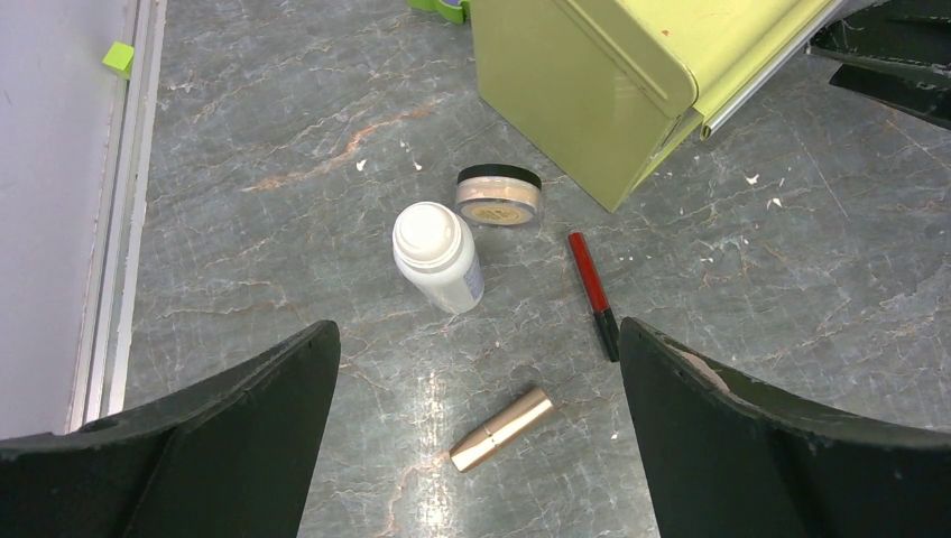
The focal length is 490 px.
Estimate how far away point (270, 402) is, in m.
0.099
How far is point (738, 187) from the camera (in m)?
0.381
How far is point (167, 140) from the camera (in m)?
0.413
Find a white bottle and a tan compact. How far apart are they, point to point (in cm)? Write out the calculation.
White bottle: at (434, 246), depth ≈ 22.9 cm
Tan compact: at (497, 187), depth ≈ 32.6 cm
Difference across the image ≈ 5.5 cm
Depth difference = 32.6 - 22.9 = 9.7 cm
Total distance = sqrt(difference across the image^2 + depth difference^2) = sqrt(5.5^2 + 9.7^2) = 11.2 cm
